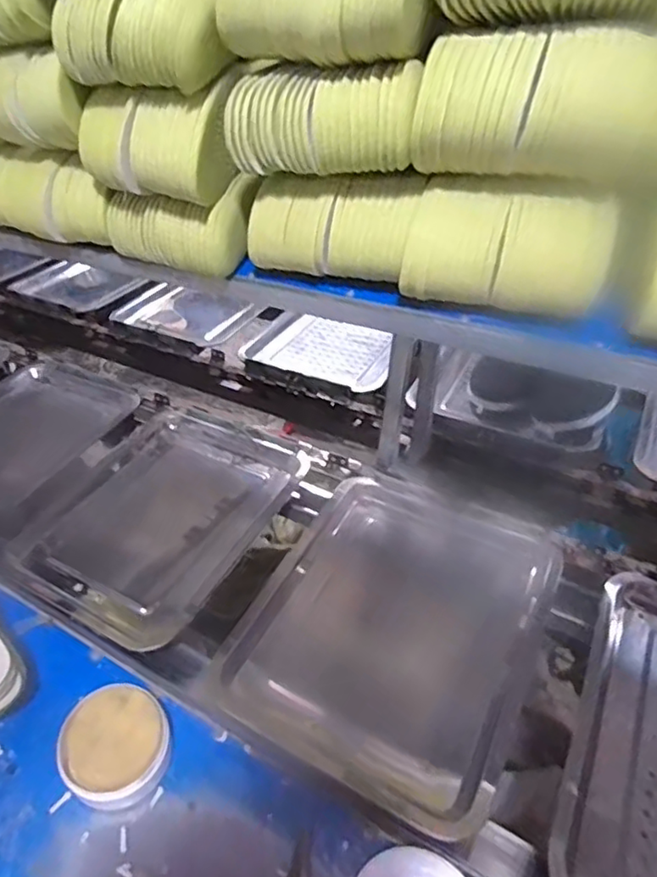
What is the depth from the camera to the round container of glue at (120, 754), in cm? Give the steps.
Edge pixels: (113, 683), (112, 809)
Physical size parallel to the image plane ≈ 11.7 cm
Size in pixels = sqrt((113 - 112)^2 + (809 - 683)^2) = 126 px
Focal length ≈ 620 px
Distance from the camera = focal length * physical size / size in pixels = 620 * 11.7 / 126 = 57.6 cm
